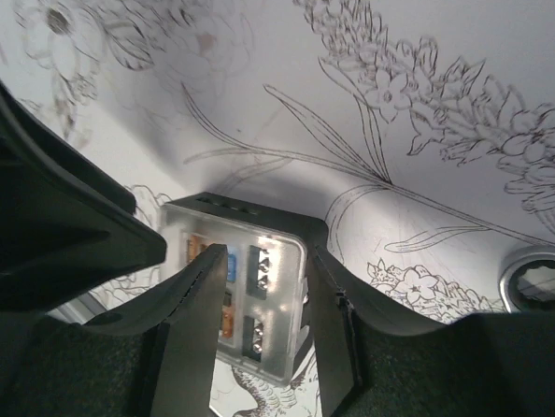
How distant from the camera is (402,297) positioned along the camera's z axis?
0.188 meters

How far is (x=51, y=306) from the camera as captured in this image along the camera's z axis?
0.473 ft

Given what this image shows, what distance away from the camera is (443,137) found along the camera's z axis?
0.163 meters

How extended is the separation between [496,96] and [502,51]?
0.057 feet

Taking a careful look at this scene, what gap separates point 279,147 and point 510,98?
107 millimetres

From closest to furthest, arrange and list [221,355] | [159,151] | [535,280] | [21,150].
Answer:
[21,150] < [535,280] < [221,355] < [159,151]

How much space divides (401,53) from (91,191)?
0.146 metres

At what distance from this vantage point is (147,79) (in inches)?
9.04

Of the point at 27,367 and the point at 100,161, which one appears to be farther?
the point at 100,161

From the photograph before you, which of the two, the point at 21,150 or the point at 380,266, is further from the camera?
the point at 380,266

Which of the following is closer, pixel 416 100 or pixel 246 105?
pixel 416 100

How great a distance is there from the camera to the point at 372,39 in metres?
0.167

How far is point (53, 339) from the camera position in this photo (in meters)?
0.037

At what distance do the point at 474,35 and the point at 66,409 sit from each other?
7.00 inches

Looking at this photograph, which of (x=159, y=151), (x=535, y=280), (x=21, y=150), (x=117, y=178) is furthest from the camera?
(x=117, y=178)

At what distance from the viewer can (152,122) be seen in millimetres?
235

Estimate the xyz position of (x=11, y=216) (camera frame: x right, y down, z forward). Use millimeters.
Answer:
(-95, 3, 129)

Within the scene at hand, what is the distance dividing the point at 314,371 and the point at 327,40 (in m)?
0.186

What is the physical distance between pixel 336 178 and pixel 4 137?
13.9 cm

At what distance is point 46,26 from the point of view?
0.259 meters

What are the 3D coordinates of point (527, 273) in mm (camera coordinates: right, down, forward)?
(108, 28, 159)

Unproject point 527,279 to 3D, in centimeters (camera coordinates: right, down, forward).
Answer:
(10.9, 3.1, 16.0)

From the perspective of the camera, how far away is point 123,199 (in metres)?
0.199
